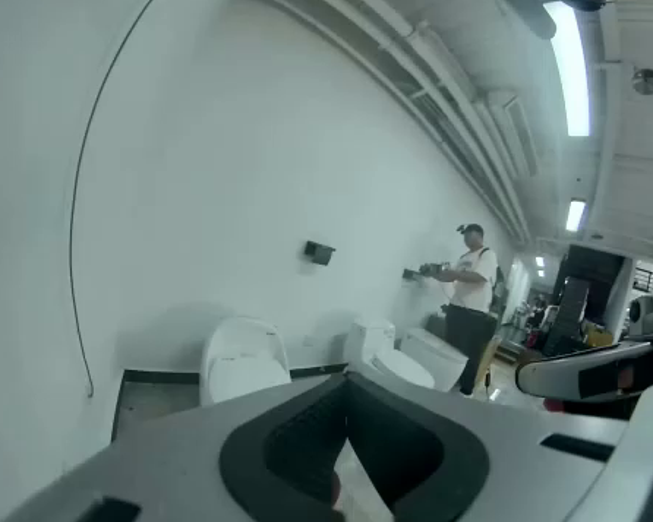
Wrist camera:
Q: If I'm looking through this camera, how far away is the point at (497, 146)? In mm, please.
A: Estimated at 1792 millimeters.
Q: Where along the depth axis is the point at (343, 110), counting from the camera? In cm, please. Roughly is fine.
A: That's 140 centimeters.
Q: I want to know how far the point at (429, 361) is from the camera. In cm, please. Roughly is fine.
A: Maybe 192 centimeters.
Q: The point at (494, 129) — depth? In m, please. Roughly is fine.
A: It's roughly 1.58 meters from the lens.
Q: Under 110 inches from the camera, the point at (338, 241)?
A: Yes.
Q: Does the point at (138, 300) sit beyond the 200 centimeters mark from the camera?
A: No.
